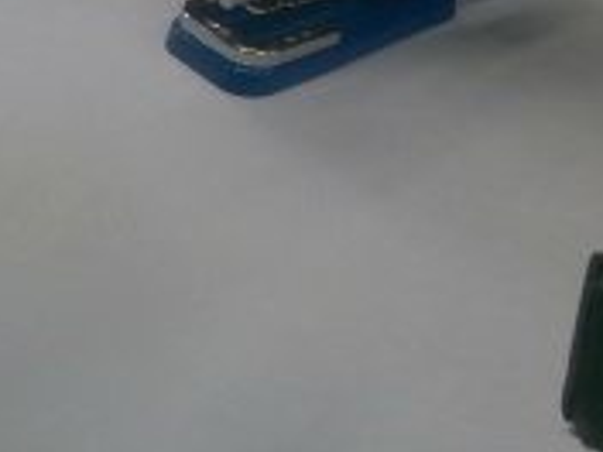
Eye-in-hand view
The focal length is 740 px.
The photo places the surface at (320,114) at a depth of 11 inches.
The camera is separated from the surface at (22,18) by 12 inches.
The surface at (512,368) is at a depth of 8 inches.
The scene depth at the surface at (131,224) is 9 inches.
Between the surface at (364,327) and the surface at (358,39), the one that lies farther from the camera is the surface at (358,39).
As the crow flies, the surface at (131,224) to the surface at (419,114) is 5 inches.
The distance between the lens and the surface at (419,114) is 12 inches.
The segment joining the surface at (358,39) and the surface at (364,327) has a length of 6 inches.
